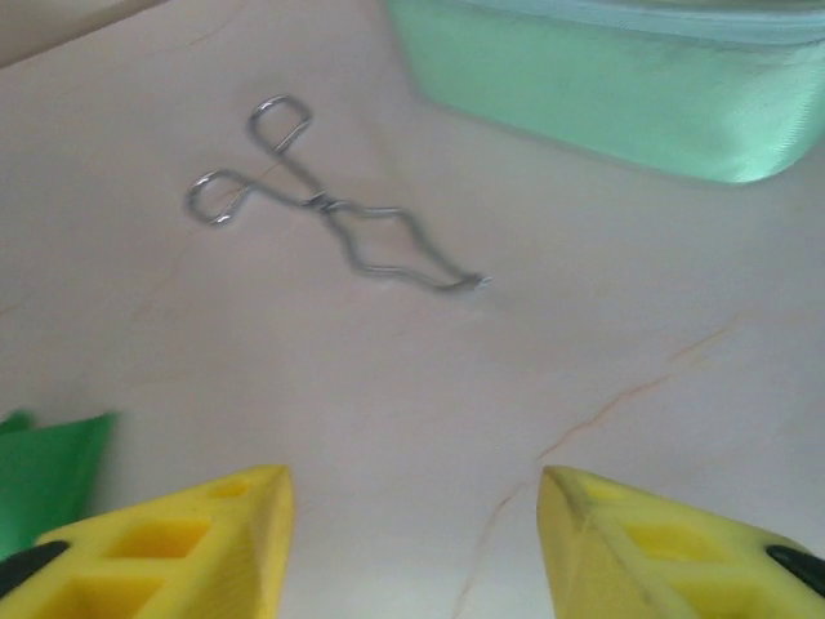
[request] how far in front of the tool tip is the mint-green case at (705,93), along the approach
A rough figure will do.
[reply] around 14 cm
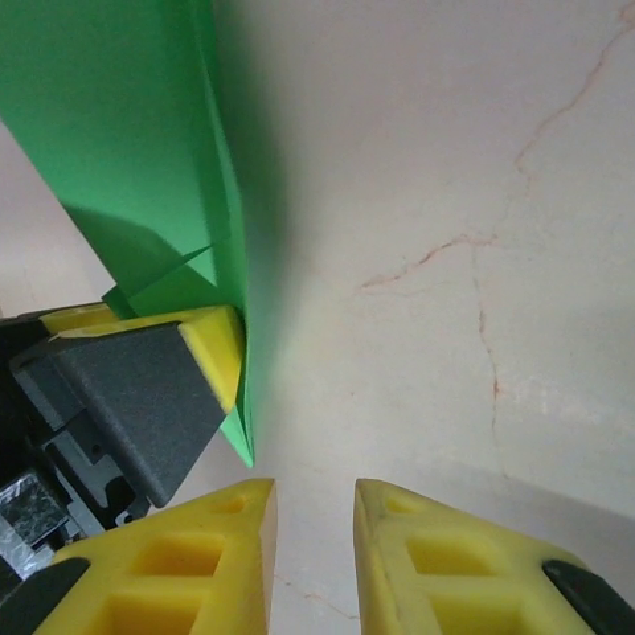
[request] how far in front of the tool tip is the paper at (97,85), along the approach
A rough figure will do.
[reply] around 8 cm
